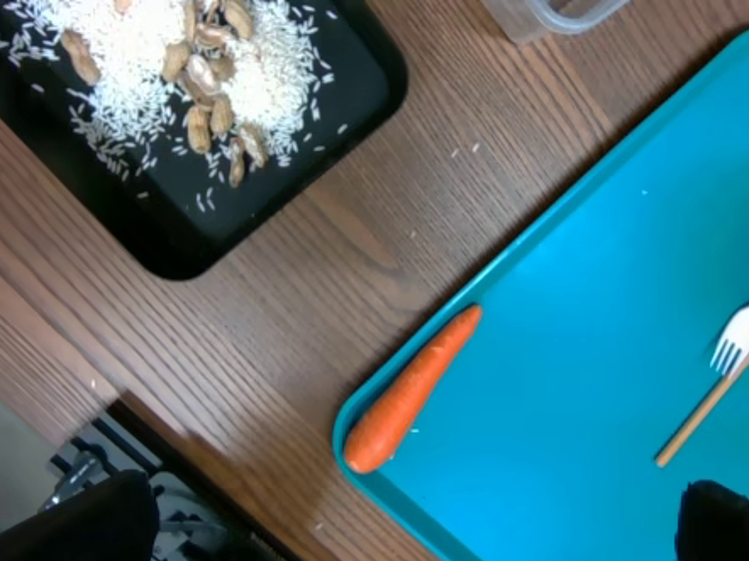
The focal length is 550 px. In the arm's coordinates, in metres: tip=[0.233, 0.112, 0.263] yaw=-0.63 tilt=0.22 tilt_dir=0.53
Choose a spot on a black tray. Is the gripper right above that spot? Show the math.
Black tray: pixel (177, 238)
Spot straight below the gripper: (382, 253)
Gap right in the image ≈ -0.128 m
Gap up in the image ≈ 0.011 m
Image right, in the arm's axes = (cos(yaw), sin(yaw)) = (cos(-0.63), sin(-0.63)) = (0.808, -0.589)
Image up, in the arm's axes = (-sin(yaw), cos(yaw)) = (0.589, 0.808)
Move = gap right · image right + gap up · image up = -0.128 · (0.808, -0.589) + 0.011 · (0.589, 0.808) = (-0.097, 0.084) m
Target = tip + move = (0.233, 0.112) + (-0.097, 0.084) = (0.136, 0.196) m
Distance to move = √((-0.097)² + 0.084²) = 0.128 m
Lined up (within 0.02 m)? 0.128 ≥ 0.02, so no
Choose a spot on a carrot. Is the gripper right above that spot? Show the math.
Carrot: pixel (377, 434)
Spot straight below the gripper: (382, 253)
Gap right in the image ≈ -0.005 m
Gap up in the image ≈ -0.115 m
Image right, in the arm's axes = (cos(yaw), sin(yaw)) = (cos(-0.63), sin(-0.63)) = (0.808, -0.589)
Image up, in the arm's axes = (-sin(yaw), cos(yaw)) = (0.589, 0.808)
Move = gap right · image right + gap up · image up = -0.005 · (0.808, -0.589) + (-0.115) · (0.589, 0.808) = (-0.072, -0.090) m
Target = tip + move = (0.233, 0.112) + (-0.072, -0.090) = (0.161, 0.022) m
Distance to move = √((-0.072)² + (-0.090)²) = 0.115 m
Lined up (within 0.02 m)? 0.115 ≥ 0.02, so no
